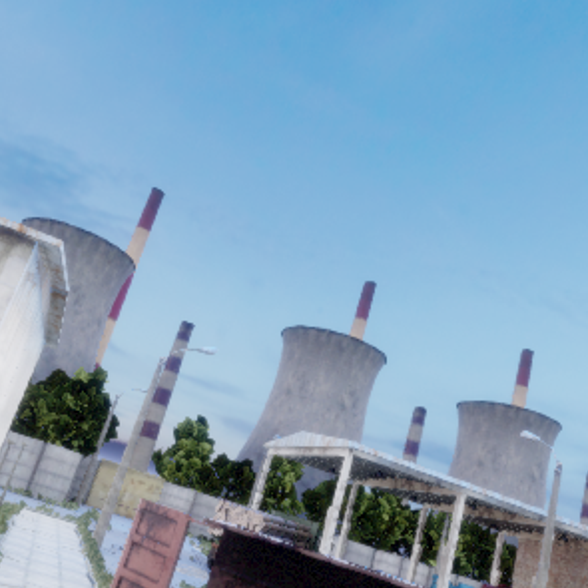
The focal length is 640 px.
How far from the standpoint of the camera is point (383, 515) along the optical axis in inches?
2491

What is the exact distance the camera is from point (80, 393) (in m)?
48.8

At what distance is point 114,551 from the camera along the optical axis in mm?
28723

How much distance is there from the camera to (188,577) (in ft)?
92.5

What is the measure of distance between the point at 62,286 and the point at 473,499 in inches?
1063

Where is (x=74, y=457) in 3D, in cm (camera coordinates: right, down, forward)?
(-1590, 1184, 4485)

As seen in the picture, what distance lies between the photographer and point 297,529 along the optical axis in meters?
34.6

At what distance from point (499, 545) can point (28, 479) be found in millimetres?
35654

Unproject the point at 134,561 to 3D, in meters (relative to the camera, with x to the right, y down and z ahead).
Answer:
(-2.76, 4.59, 10.68)

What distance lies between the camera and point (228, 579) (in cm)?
1155

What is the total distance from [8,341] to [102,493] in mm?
39564

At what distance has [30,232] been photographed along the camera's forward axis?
15032 millimetres

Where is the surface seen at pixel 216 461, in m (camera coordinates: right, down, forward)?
(-7.73, 16.32, 61.06)

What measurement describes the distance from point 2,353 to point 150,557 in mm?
9201

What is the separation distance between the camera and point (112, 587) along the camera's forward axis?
1068 cm

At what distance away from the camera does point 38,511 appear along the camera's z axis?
34541 millimetres
